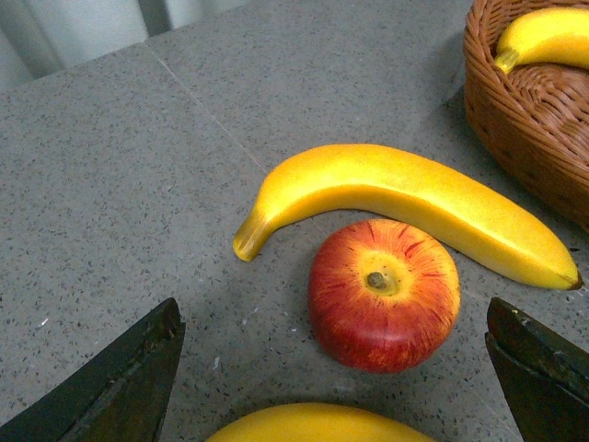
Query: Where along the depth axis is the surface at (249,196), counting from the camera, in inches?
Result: around 9.7 in
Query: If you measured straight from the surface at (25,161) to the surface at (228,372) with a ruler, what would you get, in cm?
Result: around 20.5 cm
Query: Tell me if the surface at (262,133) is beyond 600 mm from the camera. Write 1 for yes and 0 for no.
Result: 0
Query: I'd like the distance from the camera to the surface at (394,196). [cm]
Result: around 21.6 cm
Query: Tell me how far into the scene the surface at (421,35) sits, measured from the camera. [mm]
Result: around 361 mm
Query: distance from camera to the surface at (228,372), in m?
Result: around 0.187 m
